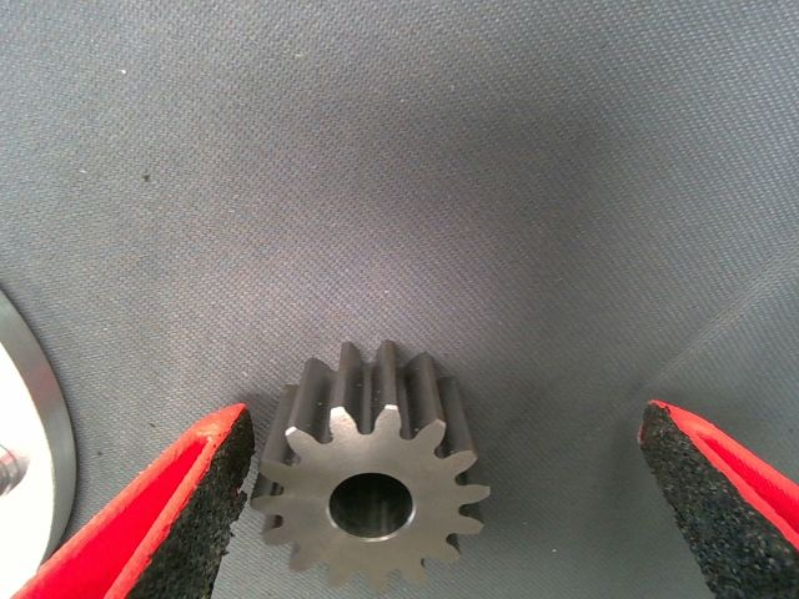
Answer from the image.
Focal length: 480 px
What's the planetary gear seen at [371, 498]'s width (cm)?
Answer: The planetary gear seen at [371, 498]: about 3.8 centimeters.
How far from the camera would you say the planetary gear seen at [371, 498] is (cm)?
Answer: Depth: 9.0 centimeters.
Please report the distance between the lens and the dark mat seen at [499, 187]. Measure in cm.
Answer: Roughly 9.0 centimeters.
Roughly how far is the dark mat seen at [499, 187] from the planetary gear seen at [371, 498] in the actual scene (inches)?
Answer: Looks like 2.5 inches.
